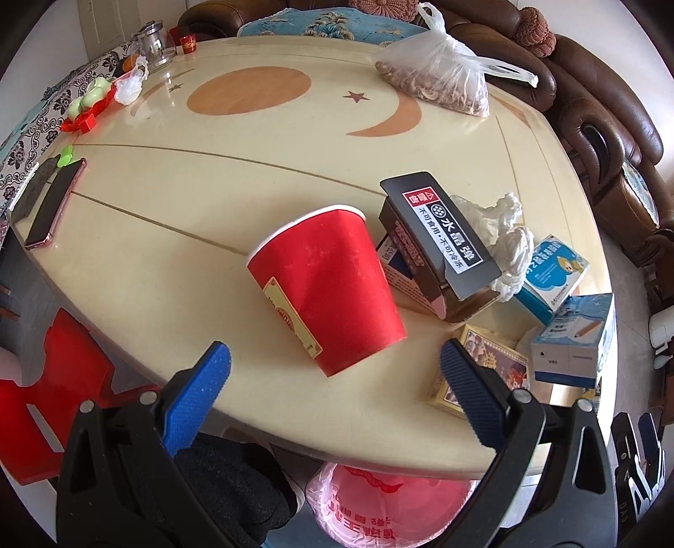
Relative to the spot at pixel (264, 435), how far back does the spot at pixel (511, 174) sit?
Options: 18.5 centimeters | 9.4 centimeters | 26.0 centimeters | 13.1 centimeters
13.1 centimeters
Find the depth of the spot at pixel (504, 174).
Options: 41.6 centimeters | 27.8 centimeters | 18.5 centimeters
27.8 centimeters
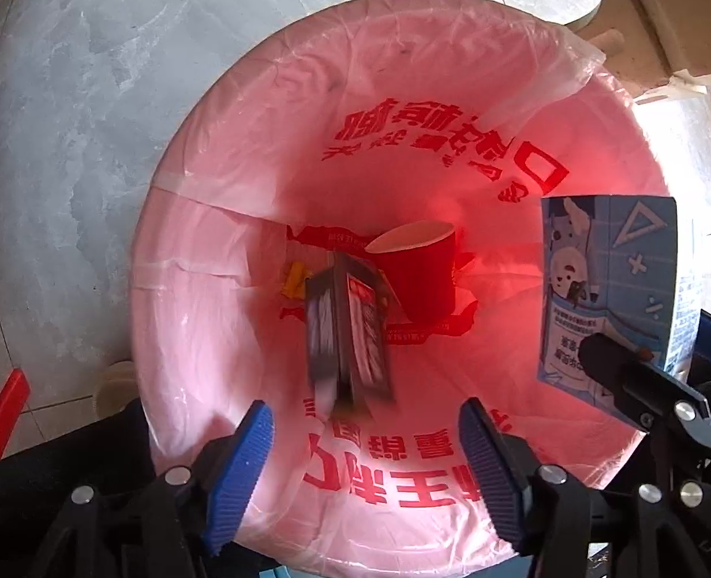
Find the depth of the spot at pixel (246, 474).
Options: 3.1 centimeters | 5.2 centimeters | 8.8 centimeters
8.8 centimeters
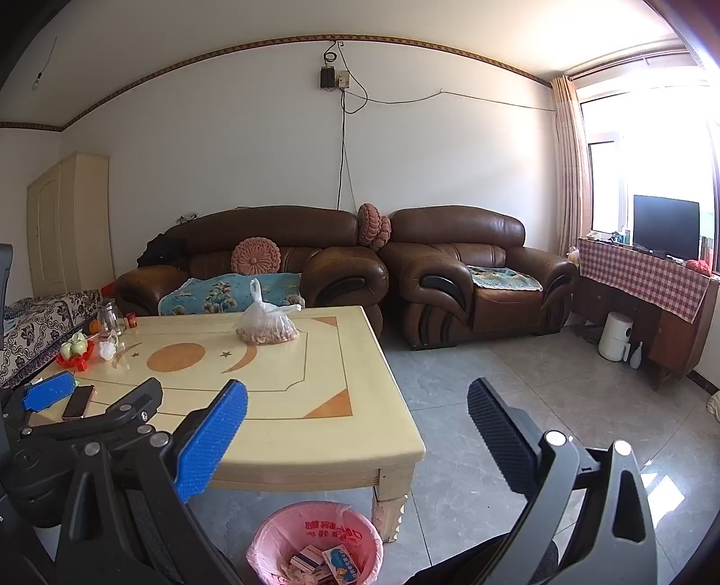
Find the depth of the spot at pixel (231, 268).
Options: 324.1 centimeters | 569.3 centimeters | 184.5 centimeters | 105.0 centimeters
184.5 centimeters
